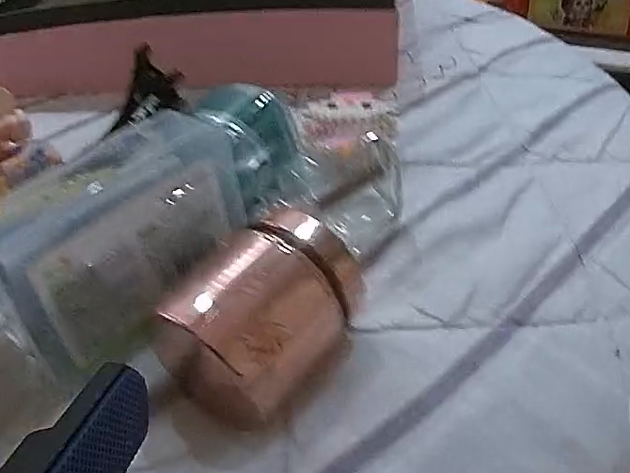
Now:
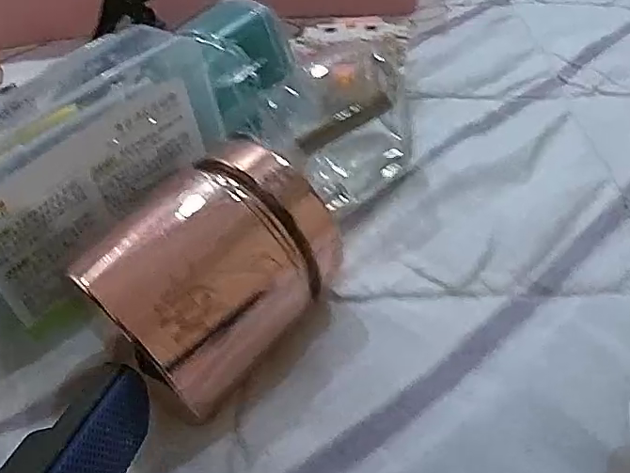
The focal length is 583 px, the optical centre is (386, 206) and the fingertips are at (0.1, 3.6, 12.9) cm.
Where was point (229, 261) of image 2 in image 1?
[290, 301]
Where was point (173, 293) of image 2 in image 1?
[252, 326]
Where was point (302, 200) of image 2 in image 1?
[337, 253]
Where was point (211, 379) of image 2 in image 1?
[273, 392]
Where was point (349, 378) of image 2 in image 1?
[372, 389]
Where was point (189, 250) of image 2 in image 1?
[261, 293]
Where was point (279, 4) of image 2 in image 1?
[276, 74]
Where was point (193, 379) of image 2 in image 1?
[263, 392]
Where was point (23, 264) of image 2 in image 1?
[81, 310]
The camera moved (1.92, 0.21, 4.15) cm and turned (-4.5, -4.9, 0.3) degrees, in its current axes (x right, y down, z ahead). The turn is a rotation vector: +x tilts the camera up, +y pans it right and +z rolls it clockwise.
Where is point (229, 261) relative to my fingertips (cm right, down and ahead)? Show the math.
Match in image 1: (290, 301)
Lens distortion: small
Corrected for the turn = (290, 301) rotated by (4.5, 4.9, -0.3) degrees = (342, 254)
Disparity in x = 342 - 229 = 113 px
Pixels from centre = 342 - 386 = -44 px
Depth = (focal length × move right - pixels from centre × move ahead) / disparity = (583 × 1.92 - (-44) × 4.15) / 113 = (1119.36 - (-182.6)) / 113 = 1301.96 / 113 = 11.5 cm
Right of the camera = (x - centre x) × depth / focal length = (229 - 386) × 11.5 / 583 = -3.1 cm
Down from the camera = (y - centre y) × depth / focal length = (261 - 206) × 11.5 / 583 = 1.1 cm
From the fingertips = (right, down, depth) - fingertips = (-3.1, 1.1, 11.5) - (0.1, 3.6, 12.9) = (-3.2, -2.5, -1.4) cm
Between the fingers? no
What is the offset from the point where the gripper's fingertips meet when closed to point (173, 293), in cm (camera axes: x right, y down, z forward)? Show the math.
Match in image 1: (252, 326)
Lens distortion: large, but it has little effect on this depth
Corrected for the turn = (252, 326) rotated by (4.5, 4.9, -0.3) degrees = (305, 278)
Disparity in x = 305 - 173 = 132 px
Pixels from centre = 305 - 386 = -81 px
Depth = (focal length × move right - pixels from centre × move ahead) / disparity = (583 × 1.92 - (-81) × 4.15) / 132 = (1119.36 - (-336.15)) / 132 = 1455.51 / 132 = 11.0 cm
Right of the camera ≈ -4.3 cm
Down from the camera ≈ 1.8 cm
From the fingertips = (right, down, depth) - fingertips = (-4.3, 1.8, 11.0) - (0.1, 3.6, 12.9) = (-4.4, -1.8, -1.9) cm
Between the fingers? no
